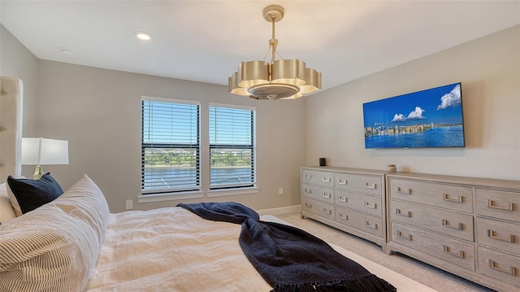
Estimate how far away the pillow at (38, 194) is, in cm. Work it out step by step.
Edge pixels: (11, 204), (59, 184)
Physical size ≈ 31.2 cm
Size in the image = √((59 - 11)² + (204 - 184)²) = 52 px
Focal length ≈ 240 px
Depth = focal length · physical size / size in the image = 240 · 31.2 / 52 = 144.0 cm
